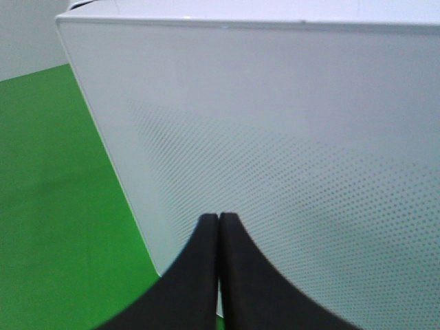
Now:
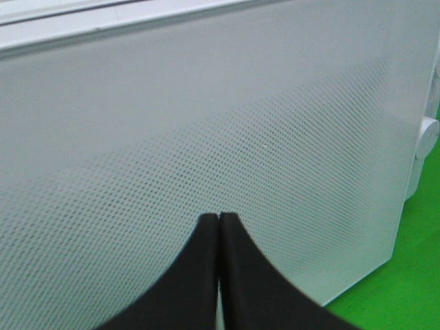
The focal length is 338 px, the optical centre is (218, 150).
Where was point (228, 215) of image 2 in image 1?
on the gripper
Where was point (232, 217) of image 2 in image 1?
on the gripper
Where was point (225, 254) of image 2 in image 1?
on the gripper
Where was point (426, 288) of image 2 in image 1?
out of view
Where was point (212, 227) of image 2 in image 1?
on the gripper
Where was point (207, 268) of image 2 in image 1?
on the gripper
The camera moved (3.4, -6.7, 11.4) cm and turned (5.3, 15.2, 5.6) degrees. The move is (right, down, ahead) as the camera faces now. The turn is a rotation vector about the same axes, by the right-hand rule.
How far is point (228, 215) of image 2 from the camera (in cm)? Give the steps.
In image 1: it moves with the camera, so can't triangulate
Depth ≈ 11.5 cm
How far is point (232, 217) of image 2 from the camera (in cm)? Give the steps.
In image 1: it moves with the camera, so can't triangulate
Depth ≈ 11.2 cm
